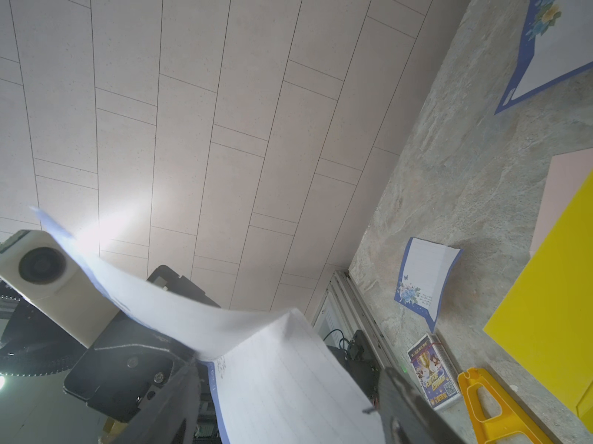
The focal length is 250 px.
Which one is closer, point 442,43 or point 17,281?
point 17,281

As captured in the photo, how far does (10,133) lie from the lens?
52.8 centimetres

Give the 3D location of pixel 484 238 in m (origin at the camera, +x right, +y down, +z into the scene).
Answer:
(0.275, 0.023, 0.377)

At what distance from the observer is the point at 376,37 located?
564mm

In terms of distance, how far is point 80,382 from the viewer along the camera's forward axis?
0.16 meters

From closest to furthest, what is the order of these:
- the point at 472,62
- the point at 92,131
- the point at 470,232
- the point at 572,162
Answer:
the point at 572,162 → the point at 470,232 → the point at 472,62 → the point at 92,131

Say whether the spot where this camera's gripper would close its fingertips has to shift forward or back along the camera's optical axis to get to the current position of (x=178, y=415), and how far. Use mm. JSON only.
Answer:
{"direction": "back", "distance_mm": 19}

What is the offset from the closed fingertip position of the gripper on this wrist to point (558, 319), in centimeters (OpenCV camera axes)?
(28.9, 4.4, 18.8)

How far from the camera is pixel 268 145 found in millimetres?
619

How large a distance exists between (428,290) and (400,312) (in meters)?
0.08

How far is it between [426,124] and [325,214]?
306 mm

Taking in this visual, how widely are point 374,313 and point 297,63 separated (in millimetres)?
553

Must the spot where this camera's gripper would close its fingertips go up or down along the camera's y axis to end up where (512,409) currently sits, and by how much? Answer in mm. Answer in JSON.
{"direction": "down", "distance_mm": 146}

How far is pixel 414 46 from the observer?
58.0cm

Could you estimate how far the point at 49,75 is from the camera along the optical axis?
50.1 centimetres

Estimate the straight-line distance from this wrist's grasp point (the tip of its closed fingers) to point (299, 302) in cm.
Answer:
76.8

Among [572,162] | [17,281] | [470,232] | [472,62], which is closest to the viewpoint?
[17,281]

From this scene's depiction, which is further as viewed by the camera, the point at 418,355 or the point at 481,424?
the point at 418,355

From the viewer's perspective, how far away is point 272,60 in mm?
552

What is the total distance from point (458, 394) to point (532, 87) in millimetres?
405

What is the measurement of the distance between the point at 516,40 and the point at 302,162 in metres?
0.41

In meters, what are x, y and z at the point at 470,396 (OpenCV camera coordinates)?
(0.233, 0.219, 0.333)

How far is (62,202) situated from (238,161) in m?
0.45

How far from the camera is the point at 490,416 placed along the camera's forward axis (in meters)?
0.32

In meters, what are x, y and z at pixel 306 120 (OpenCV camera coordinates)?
(0.022, -0.225, 0.610)

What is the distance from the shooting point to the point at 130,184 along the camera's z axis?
1.983 feet
